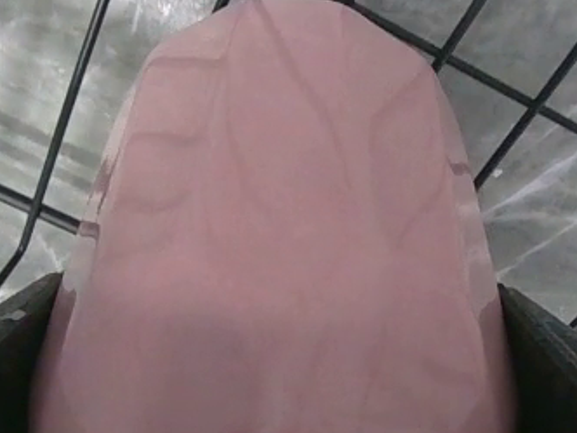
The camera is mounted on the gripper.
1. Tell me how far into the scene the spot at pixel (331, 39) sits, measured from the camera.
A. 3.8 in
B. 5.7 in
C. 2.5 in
B
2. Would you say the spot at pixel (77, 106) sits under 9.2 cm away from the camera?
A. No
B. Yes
A
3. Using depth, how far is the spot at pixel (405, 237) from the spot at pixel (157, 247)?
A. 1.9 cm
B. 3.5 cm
B
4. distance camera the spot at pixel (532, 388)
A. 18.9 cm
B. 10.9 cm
B
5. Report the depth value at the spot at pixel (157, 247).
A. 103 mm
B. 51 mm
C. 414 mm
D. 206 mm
A
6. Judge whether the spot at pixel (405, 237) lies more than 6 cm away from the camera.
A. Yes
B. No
A
